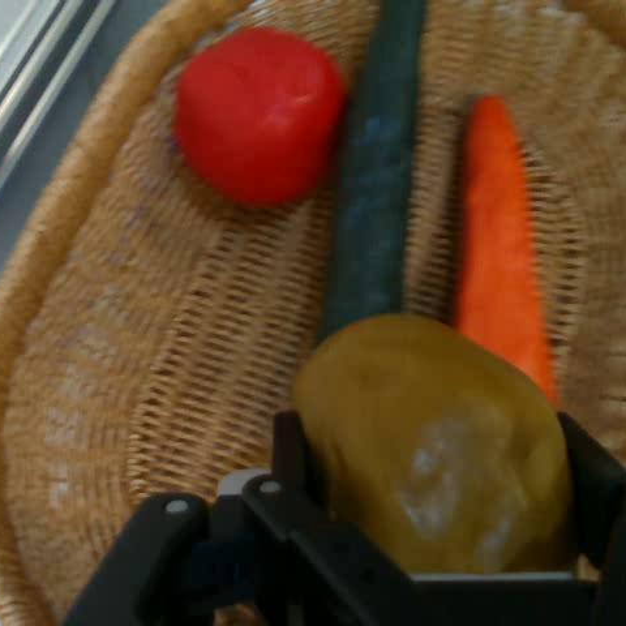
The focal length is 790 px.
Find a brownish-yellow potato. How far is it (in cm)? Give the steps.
Location: (438, 449)
Edge pixels: (317, 456), (563, 434)
Size in pixels = √((563 - 317)² + (456 - 434)²) = 247 px
Actual size ≈ 4.9 cm
Depth = focal length × actual size / size in pixels = 790 × 4.9 / 247 = 15.7 cm
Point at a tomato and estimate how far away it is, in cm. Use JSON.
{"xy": [256, 115], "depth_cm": 33.9}
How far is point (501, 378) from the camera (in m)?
0.161
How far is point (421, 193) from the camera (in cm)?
38.9
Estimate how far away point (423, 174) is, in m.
0.393
